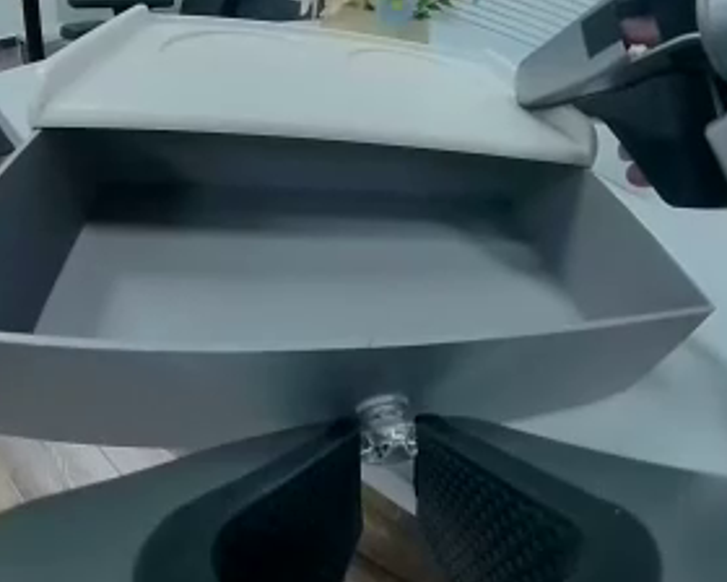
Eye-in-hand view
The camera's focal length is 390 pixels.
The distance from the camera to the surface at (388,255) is 0.175 m.
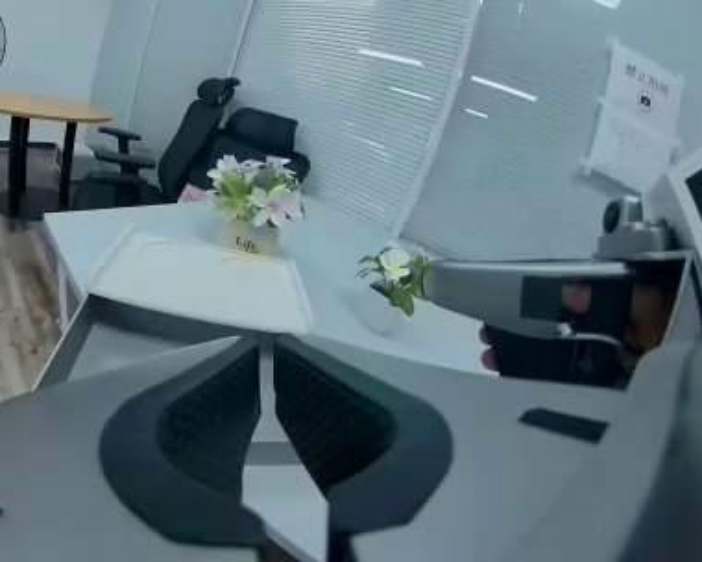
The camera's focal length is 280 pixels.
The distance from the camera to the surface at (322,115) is 1.040 m.
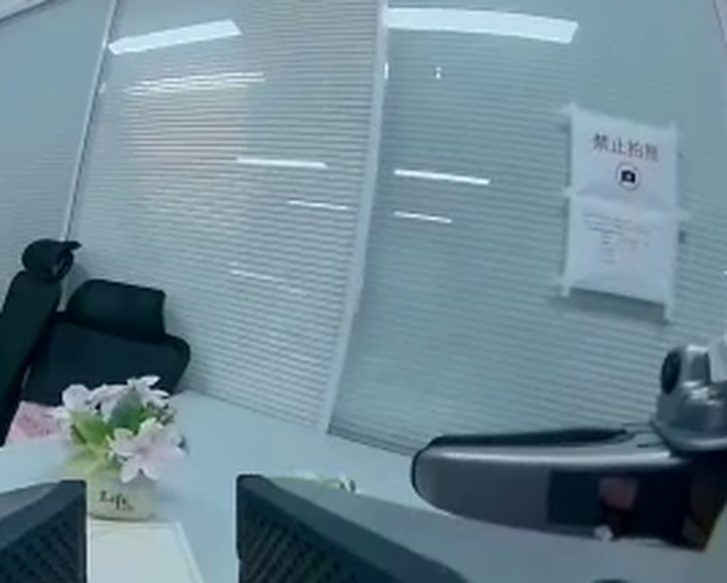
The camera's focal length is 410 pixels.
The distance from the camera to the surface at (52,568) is 0.058 m.
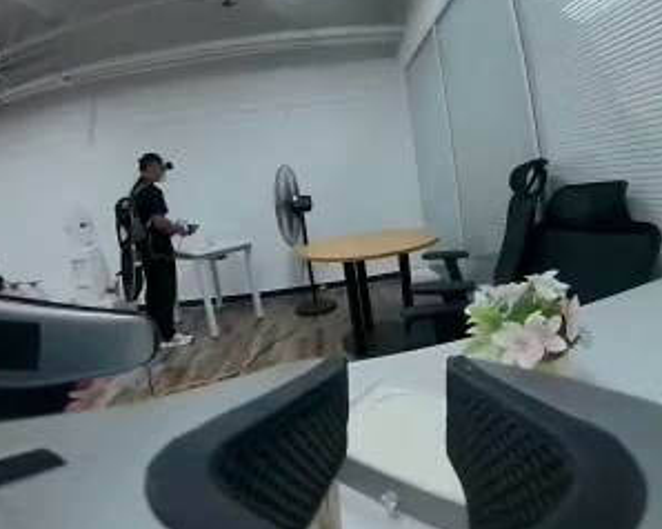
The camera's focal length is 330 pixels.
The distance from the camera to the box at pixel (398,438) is 0.380 m.
